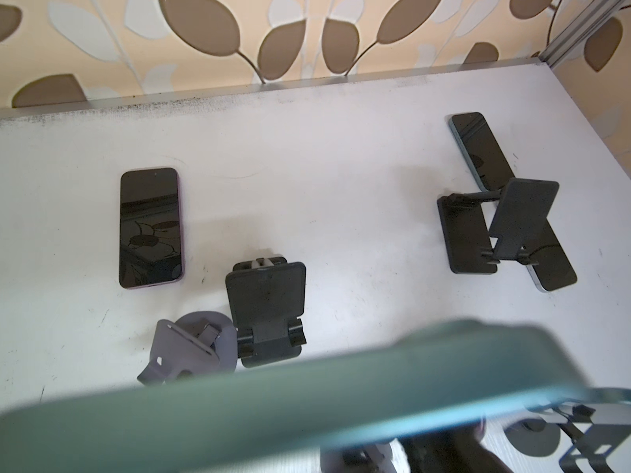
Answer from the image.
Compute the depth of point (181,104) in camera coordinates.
about 39.4 centimeters
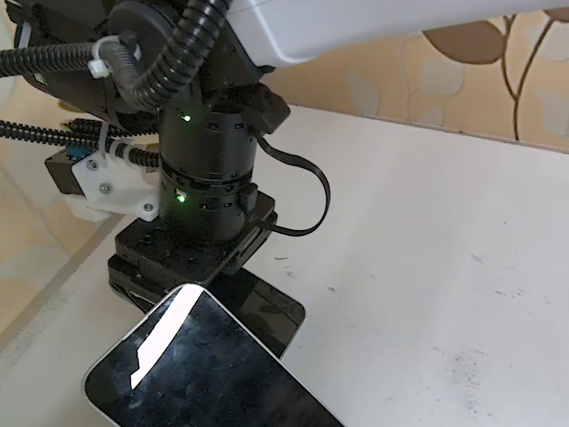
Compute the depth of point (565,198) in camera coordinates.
about 42.6 centimeters
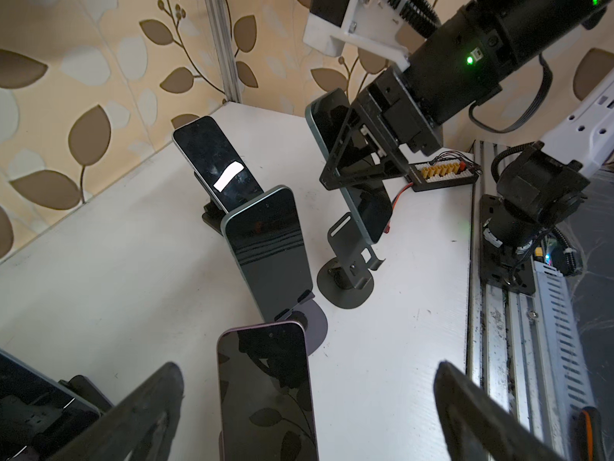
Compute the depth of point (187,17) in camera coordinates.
about 63.9 centimeters
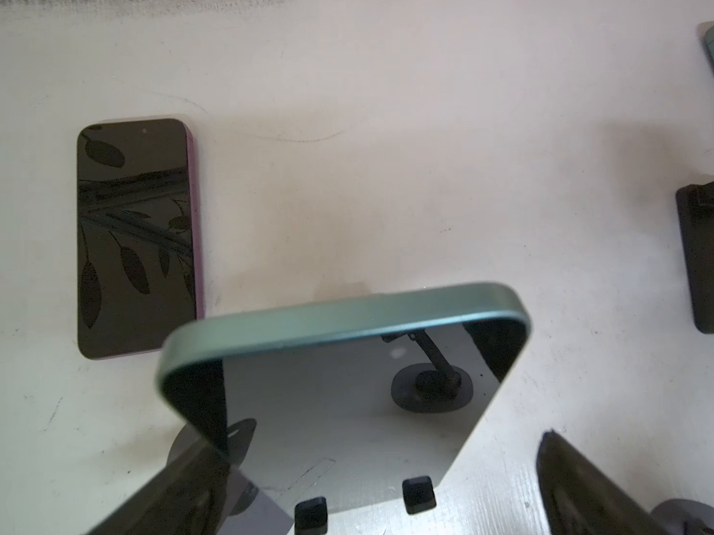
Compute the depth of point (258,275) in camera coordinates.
about 22.9 centimeters
